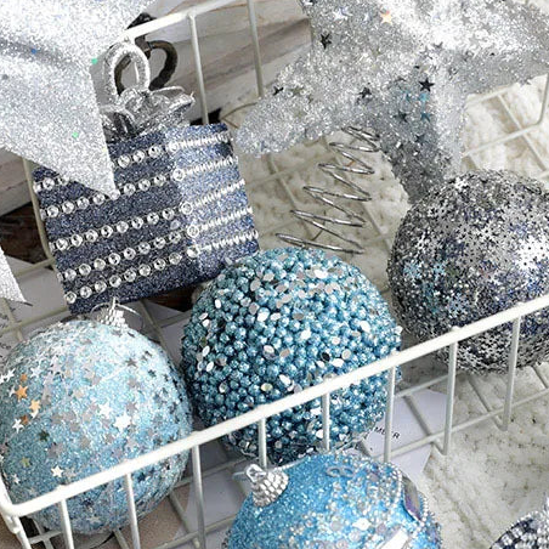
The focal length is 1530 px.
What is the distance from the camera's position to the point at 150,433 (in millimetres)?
747

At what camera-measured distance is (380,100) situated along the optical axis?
2.74ft

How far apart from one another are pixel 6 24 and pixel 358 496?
277 mm

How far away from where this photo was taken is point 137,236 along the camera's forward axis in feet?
2.71

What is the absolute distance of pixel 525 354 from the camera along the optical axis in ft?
2.74

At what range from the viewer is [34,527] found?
82cm

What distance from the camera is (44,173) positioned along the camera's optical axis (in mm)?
813

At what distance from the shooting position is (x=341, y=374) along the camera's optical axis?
0.75m

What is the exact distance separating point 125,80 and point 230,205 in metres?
0.12

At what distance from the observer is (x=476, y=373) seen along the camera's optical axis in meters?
0.88

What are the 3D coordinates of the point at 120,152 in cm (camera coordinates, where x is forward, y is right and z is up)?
(82, -8, 7)

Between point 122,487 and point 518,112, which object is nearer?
point 122,487

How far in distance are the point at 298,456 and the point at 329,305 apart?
85mm

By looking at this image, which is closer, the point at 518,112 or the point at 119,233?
the point at 119,233

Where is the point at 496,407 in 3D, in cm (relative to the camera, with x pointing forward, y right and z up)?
(88, 13, -8)

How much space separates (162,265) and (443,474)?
0.20 metres

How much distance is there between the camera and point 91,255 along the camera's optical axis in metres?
0.82

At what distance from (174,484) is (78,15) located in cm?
24

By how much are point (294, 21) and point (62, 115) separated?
0.90 feet

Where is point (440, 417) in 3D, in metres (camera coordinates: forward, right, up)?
(0.88, 0.09, -0.08)

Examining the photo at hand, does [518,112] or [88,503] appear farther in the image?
[518,112]
